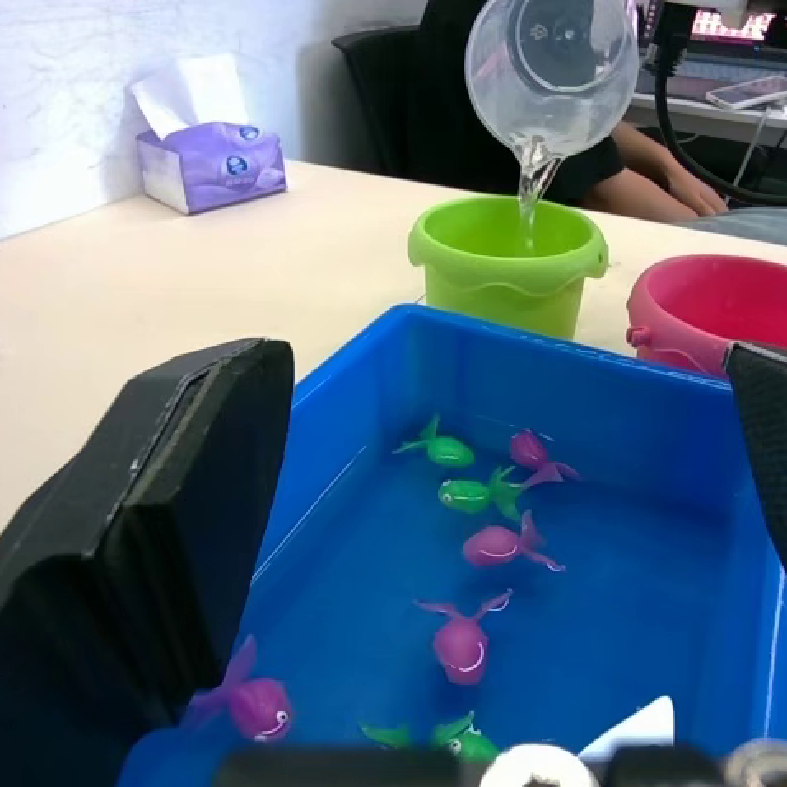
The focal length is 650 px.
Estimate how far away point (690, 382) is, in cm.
26.9
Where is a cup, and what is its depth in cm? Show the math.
Location: (554, 61)
Opposite edges: (466, 80), (636, 80)
Span in pixels = 636 - 466 = 170 px
Physical span ≈ 10.0 cm
Depth = focal length × physical span / span in pixels = 650 × 10.0 / 170 = 38.2 cm
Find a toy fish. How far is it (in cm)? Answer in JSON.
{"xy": [483, 542], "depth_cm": 27.0}
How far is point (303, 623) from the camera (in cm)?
24.6
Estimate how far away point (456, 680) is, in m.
0.22
